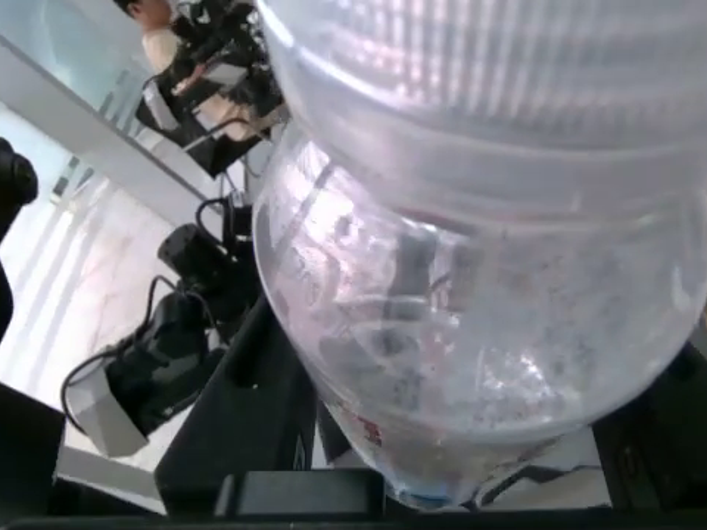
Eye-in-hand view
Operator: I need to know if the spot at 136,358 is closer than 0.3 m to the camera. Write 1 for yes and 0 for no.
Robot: 0
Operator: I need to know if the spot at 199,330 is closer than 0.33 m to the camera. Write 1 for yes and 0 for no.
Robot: 0
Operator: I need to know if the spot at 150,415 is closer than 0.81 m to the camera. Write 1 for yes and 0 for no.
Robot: 1
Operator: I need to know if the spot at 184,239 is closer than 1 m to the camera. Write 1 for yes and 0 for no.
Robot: 1
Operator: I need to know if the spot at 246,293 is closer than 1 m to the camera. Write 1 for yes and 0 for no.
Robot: 1
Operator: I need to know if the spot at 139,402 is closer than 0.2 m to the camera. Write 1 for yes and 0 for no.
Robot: 0
